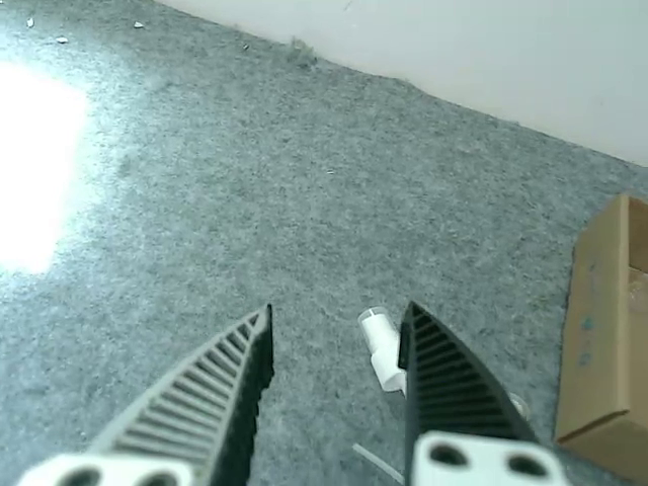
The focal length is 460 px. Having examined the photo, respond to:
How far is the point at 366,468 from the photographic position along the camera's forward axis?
8.02 inches

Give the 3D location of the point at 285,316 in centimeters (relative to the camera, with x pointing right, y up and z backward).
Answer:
(-1.6, -3.9, -23.7)

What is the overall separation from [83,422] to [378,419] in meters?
0.130

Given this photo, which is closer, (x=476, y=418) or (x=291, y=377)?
(x=476, y=418)

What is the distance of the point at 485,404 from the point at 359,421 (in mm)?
135

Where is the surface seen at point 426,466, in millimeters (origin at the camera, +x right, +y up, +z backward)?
(17, -34, -70)

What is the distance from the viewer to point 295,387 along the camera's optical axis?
21.8 cm

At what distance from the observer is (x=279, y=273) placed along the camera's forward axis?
0.249 m

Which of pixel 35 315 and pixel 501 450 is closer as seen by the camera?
pixel 501 450

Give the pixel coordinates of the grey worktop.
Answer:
[204, 203]

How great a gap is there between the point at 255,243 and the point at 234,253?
13 millimetres

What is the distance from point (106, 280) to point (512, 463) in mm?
209

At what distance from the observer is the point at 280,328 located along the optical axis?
0.233 metres

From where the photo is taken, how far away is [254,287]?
9.56 inches

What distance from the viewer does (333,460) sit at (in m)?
0.202

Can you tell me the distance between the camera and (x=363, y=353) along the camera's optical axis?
0.231 m

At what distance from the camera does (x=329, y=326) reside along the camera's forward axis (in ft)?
0.777

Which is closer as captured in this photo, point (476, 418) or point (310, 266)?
point (476, 418)
